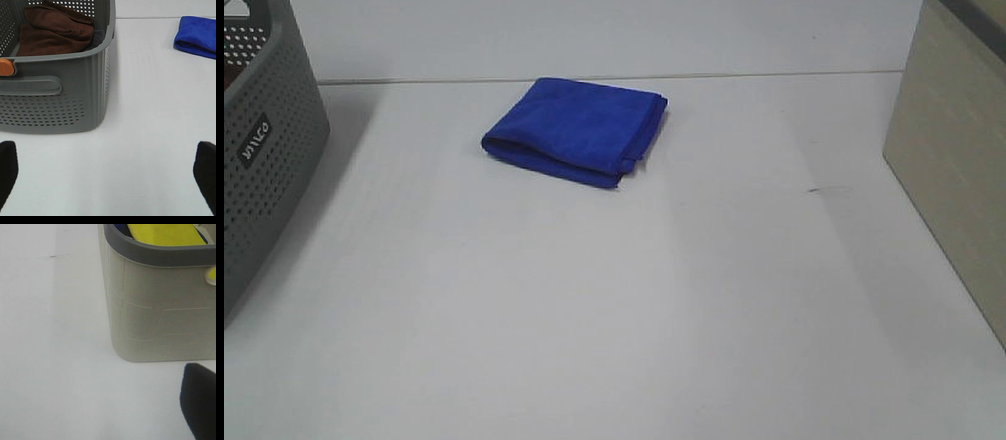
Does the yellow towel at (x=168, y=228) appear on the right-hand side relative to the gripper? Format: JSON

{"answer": true}

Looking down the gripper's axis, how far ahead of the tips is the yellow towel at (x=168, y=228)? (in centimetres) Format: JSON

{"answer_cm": 37.8}

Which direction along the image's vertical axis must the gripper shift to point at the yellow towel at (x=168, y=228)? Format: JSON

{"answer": "up"}

